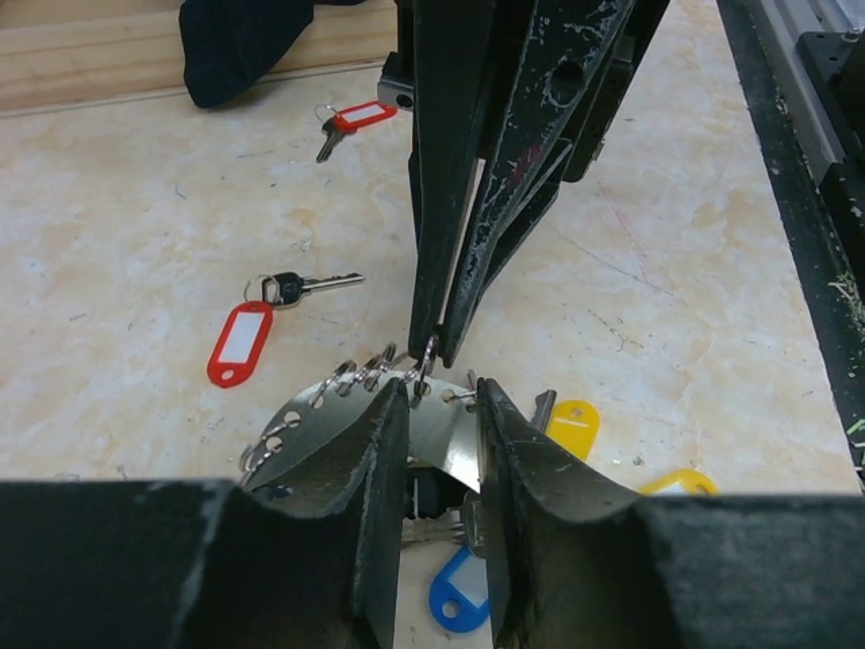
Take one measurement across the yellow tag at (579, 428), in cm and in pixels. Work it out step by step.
Actual span ≈ 2.0 cm
Opposite edges: (552, 416), (596, 436)
Apparent span = √((596 − 552)² + (436 − 416)²) = 48 px
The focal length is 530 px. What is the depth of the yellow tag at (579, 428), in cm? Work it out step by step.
Depth = focal length × actual span ÷ apparent span = 530 × 2.0 ÷ 48 = 22.1 cm
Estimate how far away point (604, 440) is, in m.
0.219
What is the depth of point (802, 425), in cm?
22.2
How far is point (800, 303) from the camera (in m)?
0.264
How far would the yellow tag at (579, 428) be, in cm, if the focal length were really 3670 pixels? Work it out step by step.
Depth = focal length × actual span ÷ apparent span = 3670 × 2.0 ÷ 48 = 152.9 cm
